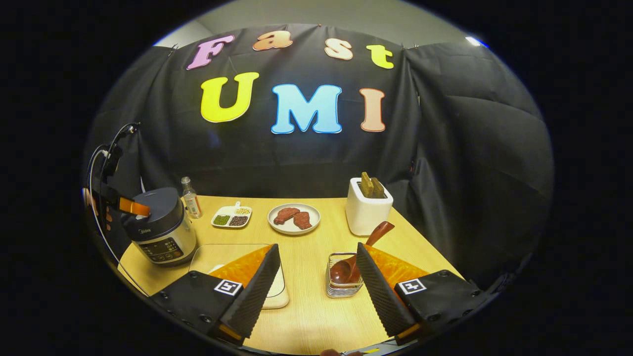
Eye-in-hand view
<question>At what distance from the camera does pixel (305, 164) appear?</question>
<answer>0.810 m</answer>
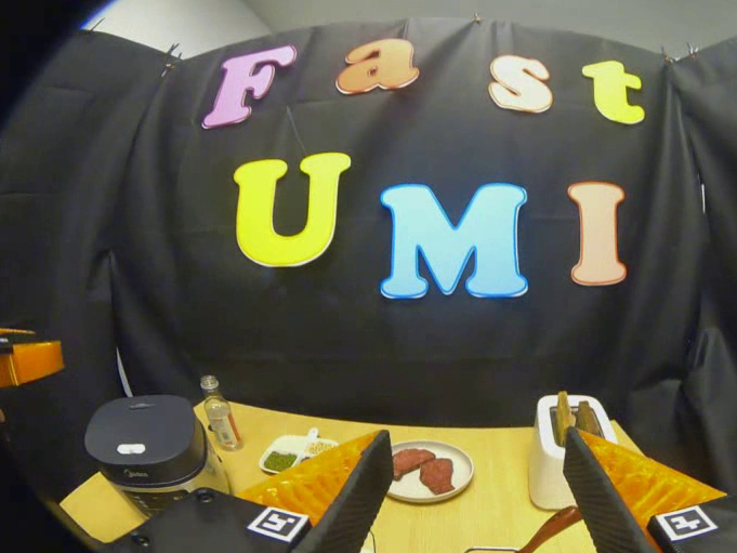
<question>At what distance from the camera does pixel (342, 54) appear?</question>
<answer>0.853 m</answer>
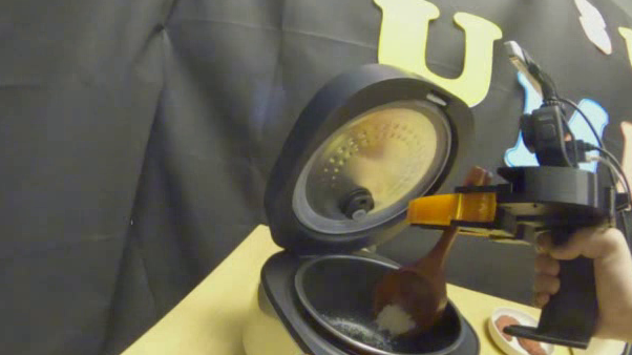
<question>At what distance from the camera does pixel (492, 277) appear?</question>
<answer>0.869 m</answer>
